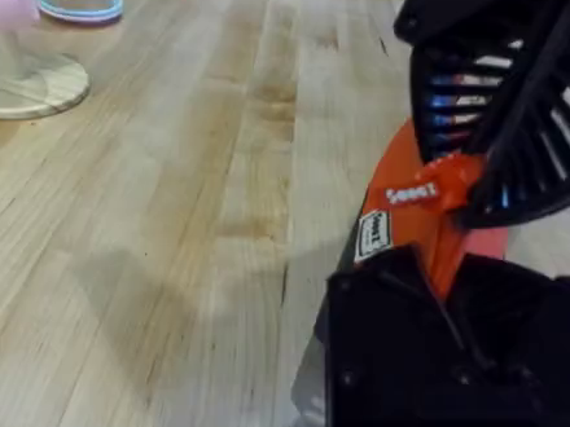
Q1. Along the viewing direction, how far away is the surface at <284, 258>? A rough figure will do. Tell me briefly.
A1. About 296 mm from the camera.

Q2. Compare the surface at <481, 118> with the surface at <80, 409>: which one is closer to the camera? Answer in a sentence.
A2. That would be the surface at <481, 118>.

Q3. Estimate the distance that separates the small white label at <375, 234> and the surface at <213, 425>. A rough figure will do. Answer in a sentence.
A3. I get 113 mm.

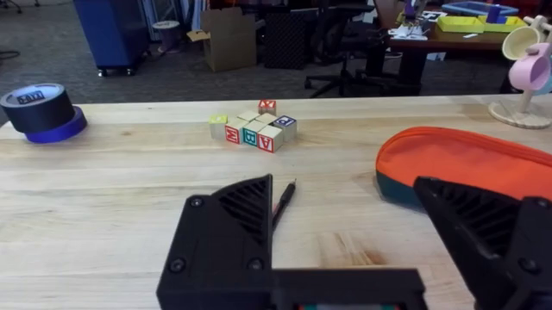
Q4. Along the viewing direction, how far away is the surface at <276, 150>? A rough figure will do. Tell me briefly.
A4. About 508 mm from the camera.

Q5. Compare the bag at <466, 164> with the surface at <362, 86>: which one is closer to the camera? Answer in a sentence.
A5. That would be the bag at <466, 164>.

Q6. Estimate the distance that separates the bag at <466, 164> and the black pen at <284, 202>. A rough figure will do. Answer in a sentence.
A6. I get 220 mm.

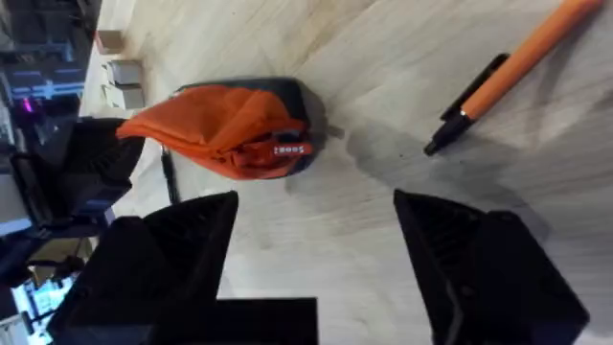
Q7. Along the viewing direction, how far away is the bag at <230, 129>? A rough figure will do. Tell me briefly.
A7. About 244 mm from the camera.

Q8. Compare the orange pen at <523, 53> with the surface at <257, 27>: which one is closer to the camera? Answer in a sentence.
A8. That would be the orange pen at <523, 53>.

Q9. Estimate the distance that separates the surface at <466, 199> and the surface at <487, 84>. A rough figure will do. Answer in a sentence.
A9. I get 67 mm.

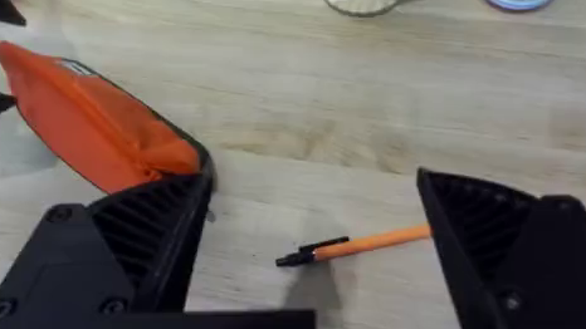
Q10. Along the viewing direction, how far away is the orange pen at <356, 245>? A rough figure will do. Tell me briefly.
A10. About 386 mm from the camera.

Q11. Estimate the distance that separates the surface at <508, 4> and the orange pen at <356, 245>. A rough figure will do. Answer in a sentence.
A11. I get 288 mm.

